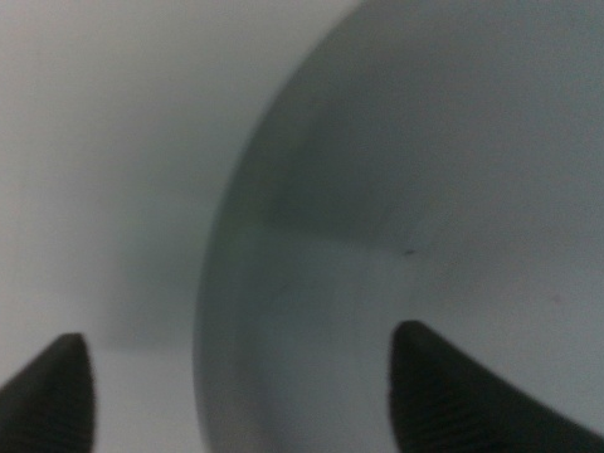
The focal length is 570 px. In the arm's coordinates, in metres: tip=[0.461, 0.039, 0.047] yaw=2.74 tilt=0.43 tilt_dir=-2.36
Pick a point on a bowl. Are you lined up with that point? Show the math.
Bowl: pixel (393, 189)
Where the gripper would land: (233, 345)
Error right in the picture ≈ 0.045 m
Error up in the picture ≈ 0.038 m
Picture right, in the arm's axes = (cos(yaw), sin(yaw)) = (cos(2.74), sin(2.74)) = (-0.920, 0.391)
Picture up, in the arm's axes = (-sin(yaw), cos(yaw)) = (-0.391, -0.920)
Move = error right · picture right + error up · picture up = 0.045 · (-0.920, 0.391) + 0.038 · (-0.391, -0.920) = (-0.056, -0.017) m
Goal = tip + move = (0.461, 0.039) + (-0.056, -0.017) = (0.405, 0.022) m
Length of the move = √((-0.056)² + (-0.017)²) = 0.059 m
Lined up (within 0.02 m)? 0.059 ≥ 0.02, so no
